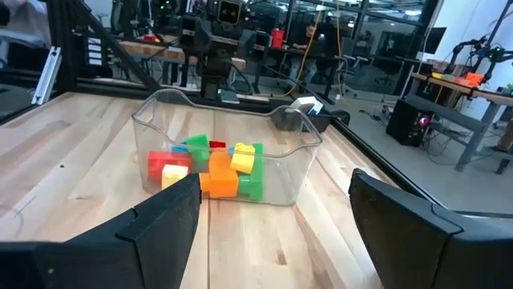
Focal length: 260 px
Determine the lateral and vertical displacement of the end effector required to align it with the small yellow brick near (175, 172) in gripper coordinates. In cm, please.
left 11.9cm, down 10.6cm
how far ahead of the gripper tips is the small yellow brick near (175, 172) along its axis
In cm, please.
22.2cm
